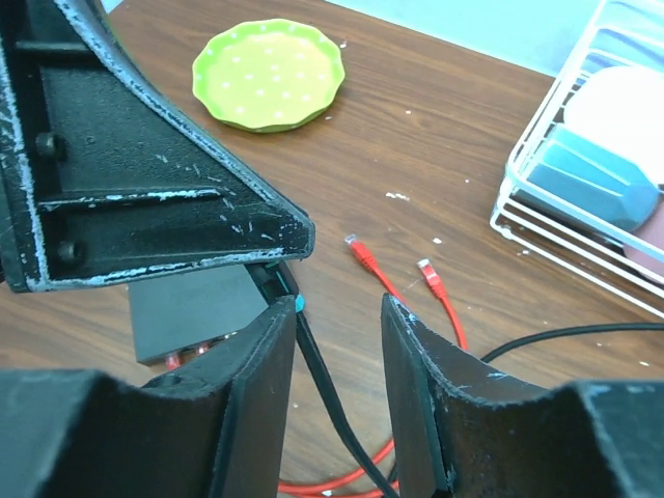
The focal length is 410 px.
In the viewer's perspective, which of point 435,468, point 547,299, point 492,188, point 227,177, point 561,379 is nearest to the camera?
point 435,468

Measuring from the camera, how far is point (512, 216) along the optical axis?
44.7cm

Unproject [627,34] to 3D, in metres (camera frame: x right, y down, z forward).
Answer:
(0.337, -0.259, 0.473)

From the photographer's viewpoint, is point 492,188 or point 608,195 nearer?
point 608,195

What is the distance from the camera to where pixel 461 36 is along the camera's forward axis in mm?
571

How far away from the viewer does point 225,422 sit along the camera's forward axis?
61 mm

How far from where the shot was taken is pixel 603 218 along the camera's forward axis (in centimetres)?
38.0

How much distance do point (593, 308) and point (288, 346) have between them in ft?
1.313

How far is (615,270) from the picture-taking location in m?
0.421

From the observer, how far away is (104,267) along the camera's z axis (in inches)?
4.70

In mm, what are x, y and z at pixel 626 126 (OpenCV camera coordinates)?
(309, -140, 436)

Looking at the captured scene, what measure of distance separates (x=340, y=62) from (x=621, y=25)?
0.333m

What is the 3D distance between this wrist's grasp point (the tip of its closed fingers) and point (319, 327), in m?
0.264

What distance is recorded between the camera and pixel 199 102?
53.0 cm

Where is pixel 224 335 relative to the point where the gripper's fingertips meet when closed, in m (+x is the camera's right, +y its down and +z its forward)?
(-0.107, 0.057, 0.232)

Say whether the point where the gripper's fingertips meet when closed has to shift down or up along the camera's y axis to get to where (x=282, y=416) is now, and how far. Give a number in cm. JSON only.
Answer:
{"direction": "down", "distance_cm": 3.0}

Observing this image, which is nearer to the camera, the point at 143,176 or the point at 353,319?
the point at 143,176

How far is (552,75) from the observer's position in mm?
553

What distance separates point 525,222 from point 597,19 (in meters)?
0.232

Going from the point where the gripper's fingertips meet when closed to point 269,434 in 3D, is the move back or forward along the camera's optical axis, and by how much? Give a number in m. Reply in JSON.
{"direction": "back", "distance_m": 0.052}

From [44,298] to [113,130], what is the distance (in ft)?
1.300

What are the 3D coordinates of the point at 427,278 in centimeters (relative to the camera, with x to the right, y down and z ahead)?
(9.0, 2.4, 42.0)

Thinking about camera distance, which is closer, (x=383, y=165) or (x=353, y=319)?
(x=353, y=319)

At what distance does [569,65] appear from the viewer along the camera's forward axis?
1.435ft

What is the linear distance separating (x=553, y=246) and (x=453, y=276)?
0.119 m

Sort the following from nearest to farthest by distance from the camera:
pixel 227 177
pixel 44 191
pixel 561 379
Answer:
pixel 44 191 < pixel 227 177 < pixel 561 379

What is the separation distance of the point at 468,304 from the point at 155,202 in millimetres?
356
